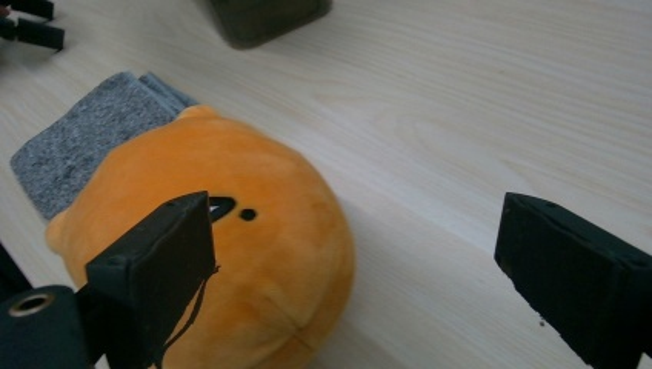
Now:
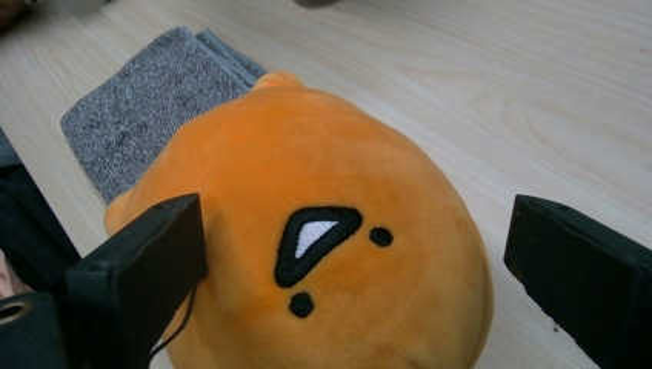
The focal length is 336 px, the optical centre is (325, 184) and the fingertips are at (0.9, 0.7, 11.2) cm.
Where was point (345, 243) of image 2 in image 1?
[219, 220]
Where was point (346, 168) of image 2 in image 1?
[228, 170]
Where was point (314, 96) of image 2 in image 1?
[217, 121]
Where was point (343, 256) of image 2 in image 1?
[217, 228]
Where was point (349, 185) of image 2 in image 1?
[229, 182]
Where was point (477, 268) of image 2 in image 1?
[327, 235]
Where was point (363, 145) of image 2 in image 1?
[246, 154]
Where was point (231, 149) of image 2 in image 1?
[143, 165]
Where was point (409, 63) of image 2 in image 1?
[323, 92]
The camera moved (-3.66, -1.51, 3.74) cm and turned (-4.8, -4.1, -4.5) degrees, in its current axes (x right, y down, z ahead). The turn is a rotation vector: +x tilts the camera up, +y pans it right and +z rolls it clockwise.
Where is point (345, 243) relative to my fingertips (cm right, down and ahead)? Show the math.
In image 1: (219, 220)
Lens distortion: small
Without the rotation = (219, 220) rotated by (4.8, 4.1, 4.5) degrees = (244, 184)
Parallax in x = 244 - 345 = -101 px
Pixels from centre = 244 - 325 = -81 px
Depth = (focal length × move right - pixels from centre × move ahead) / parallax = (336 × (-3.66) - (-81) × 3.74) / (-101) = (-1229.76 - (-302.94)) / (-101) = -926.82 / (-101) = 9.2 cm
Right of the camera = (x - centre x) × depth / focal length = (345 - 325) × 9.2 / 336 = 0.5 cm
Down from the camera = (y - centre y) × depth / focal length = (243 - 184) × 9.2 / 336 = 1.6 cm
From the fingertips = (right, down, depth) - fingertips = (0.5, 1.6, 9.2) - (0.9, 0.7, 11.2) = (-0.4, 0.9, -2.0) cm
If I closed now, would that point be between the fingertips? yes
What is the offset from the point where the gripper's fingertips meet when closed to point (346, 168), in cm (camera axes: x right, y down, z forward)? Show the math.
In image 1: (228, 170)
Lens distortion: small
Without the rotation = (228, 170) rotated by (4.8, 4.1, 4.5) degrees = (255, 136)
Parallax in x = 255 - 346 = -91 px
Pixels from centre = 255 - 325 = -70 px
Depth = (focal length × move right - pixels from centre × move ahead) / parallax = (336 × (-3.66) - (-70) × 3.74) / (-91) = (-1229.76 - (-261.8)) / (-91) = -967.96 / (-91) = 10.6 cm
Right of the camera = (x - centre x) × depth / focal length = (346 - 325) × 10.6 / 336 = 0.7 cm
Down from the camera = (y - centre y) × depth / focal length = (168 - 184) × 10.6 / 336 = -0.5 cm
From the fingertips = (right, down, depth) - fingertips = (0.7, -0.5, 10.6) - (0.9, 0.7, 11.2) = (-0.2, -1.2, -0.6) cm
If I closed now, would that point be between the fingertips? maybe
